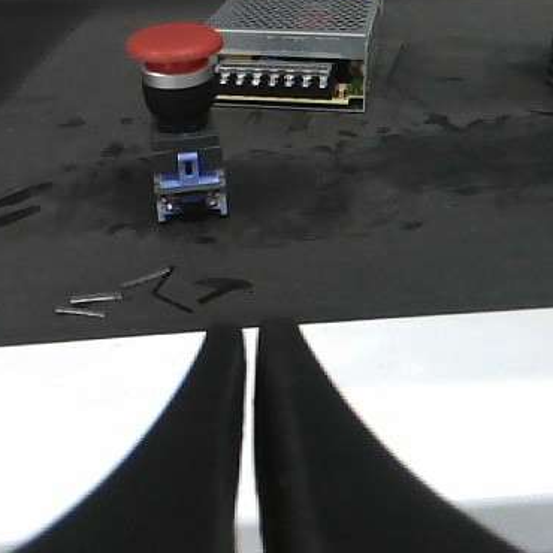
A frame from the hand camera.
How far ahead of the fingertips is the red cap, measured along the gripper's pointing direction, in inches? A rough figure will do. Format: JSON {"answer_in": 7}
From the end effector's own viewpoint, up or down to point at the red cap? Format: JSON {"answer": "up"}
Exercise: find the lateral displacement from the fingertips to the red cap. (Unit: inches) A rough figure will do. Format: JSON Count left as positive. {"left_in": 1}
